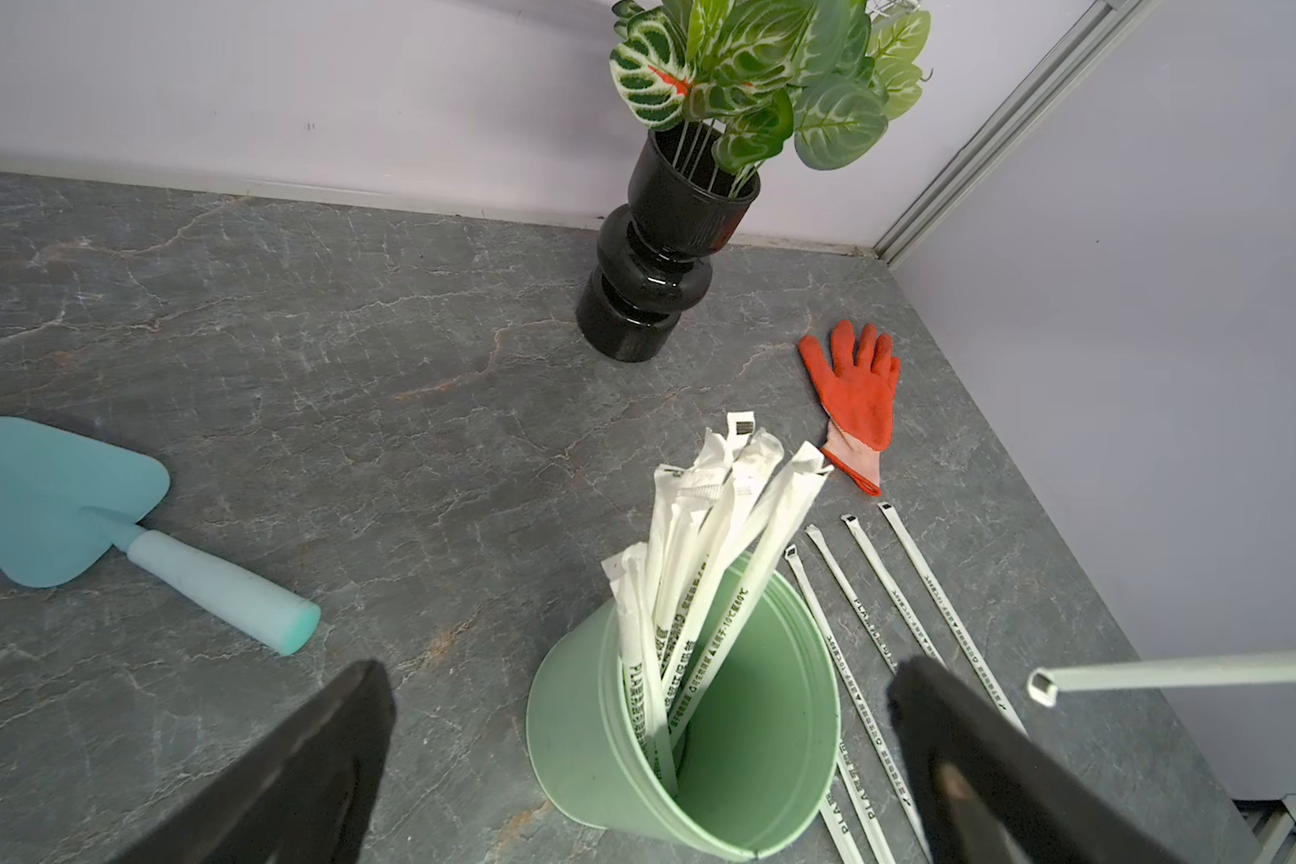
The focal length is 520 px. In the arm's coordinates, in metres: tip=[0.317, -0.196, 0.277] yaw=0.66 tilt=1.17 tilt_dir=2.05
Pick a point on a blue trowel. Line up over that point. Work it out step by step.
Blue trowel: at (45, 498)
Where the gripper would land: (451, 783)
Offset right in the image ≈ -0.233 m
Offset up in the image ≈ 0.112 m
Image right, in the arm's axes = (cos(yaw), sin(yaw)) = (cos(0.66), sin(0.66)) = (0.790, 0.613)
Image up, in the arm's axes = (-sin(yaw), cos(yaw)) = (-0.613, 0.790)
Move = offset right × image right + offset up × image up = -0.233 × (0.790, 0.613) + 0.112 × (-0.613, 0.790) = (-0.253, -0.054) m
New position = tip + move = (0.317, -0.196) + (-0.253, -0.054) = (0.064, -0.250) m
Distance to move = √((-0.253)² + (-0.054)²) = 0.259 m
Lined up to begin with (within 0.02 m)? 0.259 ≥ 0.02, so no
